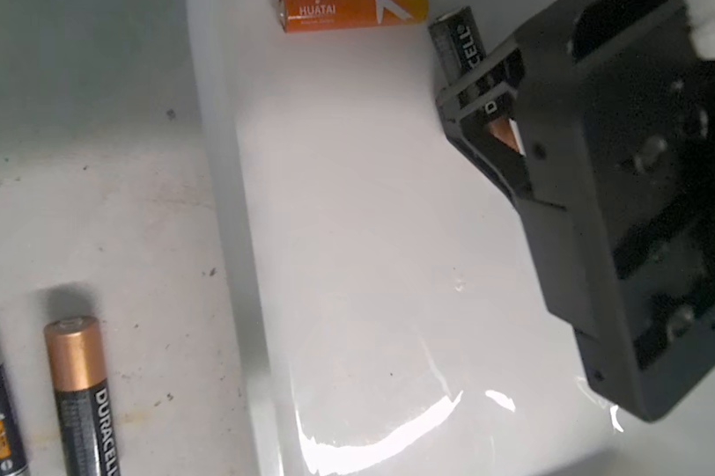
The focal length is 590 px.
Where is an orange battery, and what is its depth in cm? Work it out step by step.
Position in the image: (394, 5)
Edge pixels: (278, 12), (428, 4)
Size in the image = √((428 - 278)² + (12 - 4)²) = 150 px
Real size ≈ 4.5 cm
Distance from the camera = focal length · real size / size in the image = 590 · 4.5 / 150 = 17.7 cm
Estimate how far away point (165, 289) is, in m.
0.176
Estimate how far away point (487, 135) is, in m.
0.162
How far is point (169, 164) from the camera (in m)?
0.170
